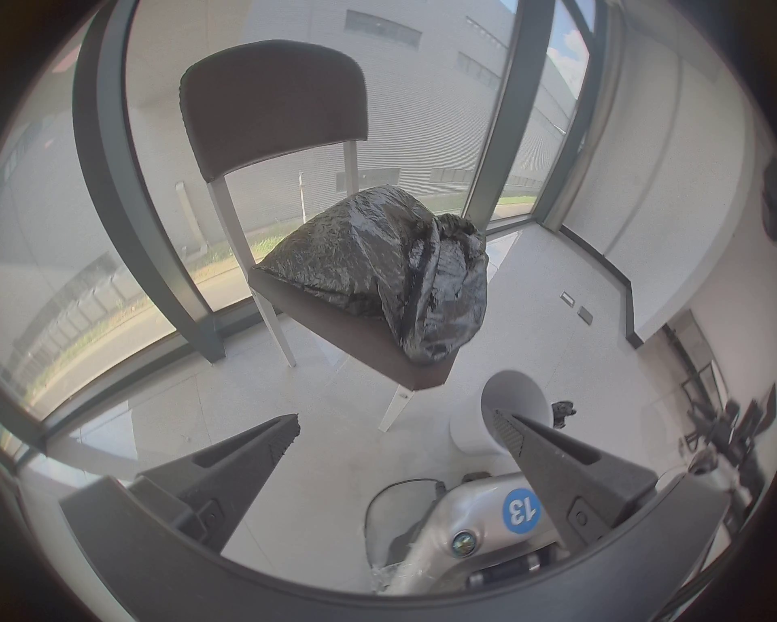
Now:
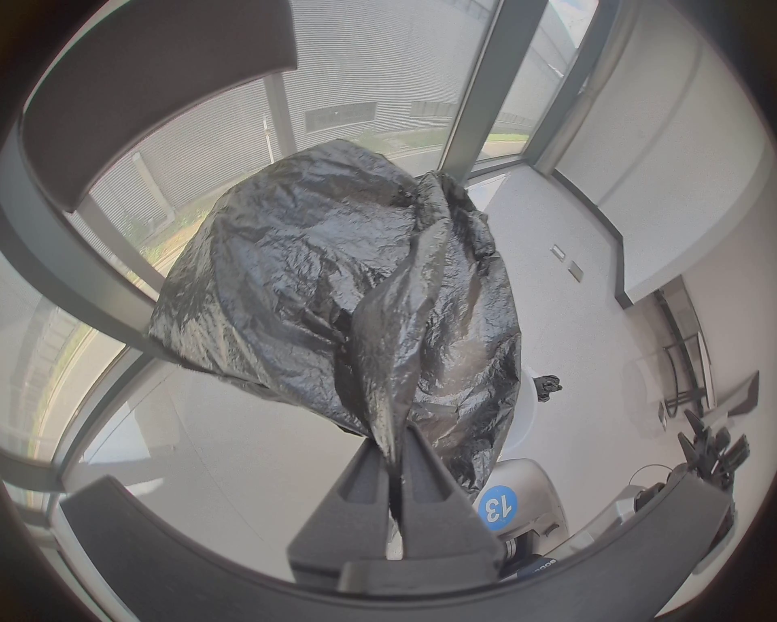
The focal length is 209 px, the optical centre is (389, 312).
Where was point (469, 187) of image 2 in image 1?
[484, 244]
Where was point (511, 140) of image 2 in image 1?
[522, 202]
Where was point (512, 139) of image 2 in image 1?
[523, 201]
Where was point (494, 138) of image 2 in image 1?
[507, 201]
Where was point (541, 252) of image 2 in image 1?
[551, 299]
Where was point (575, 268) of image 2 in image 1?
[584, 313]
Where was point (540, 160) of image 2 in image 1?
[548, 217]
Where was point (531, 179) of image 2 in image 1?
[541, 235]
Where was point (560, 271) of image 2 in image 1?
[570, 315]
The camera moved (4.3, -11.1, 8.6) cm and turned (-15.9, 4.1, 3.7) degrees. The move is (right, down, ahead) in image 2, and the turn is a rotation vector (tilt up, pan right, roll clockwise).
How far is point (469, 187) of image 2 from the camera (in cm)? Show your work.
Same point in image 1: (484, 244)
Lens distortion: too large to triangulate
Depth by eye ≈ 115.9 cm
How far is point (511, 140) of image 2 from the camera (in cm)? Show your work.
Same point in image 1: (522, 202)
Lens distortion: too large to triangulate
Depth by eye ≈ 132.4 cm
